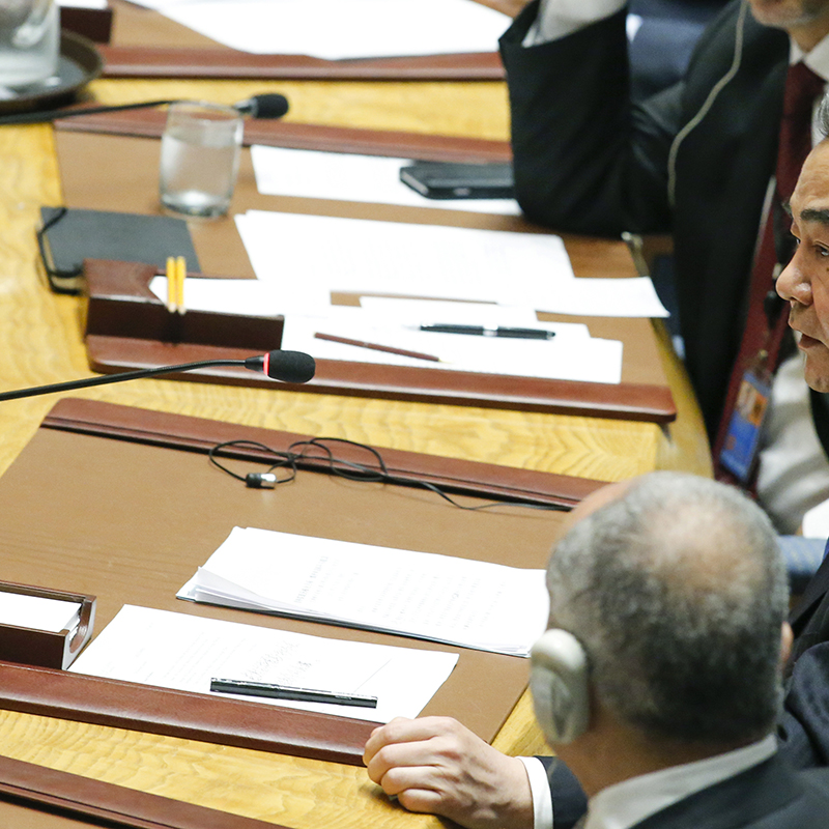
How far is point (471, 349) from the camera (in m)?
14.226
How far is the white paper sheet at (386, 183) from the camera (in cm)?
1463.3
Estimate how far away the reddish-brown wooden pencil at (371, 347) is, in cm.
1419.5
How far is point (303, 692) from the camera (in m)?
13.672
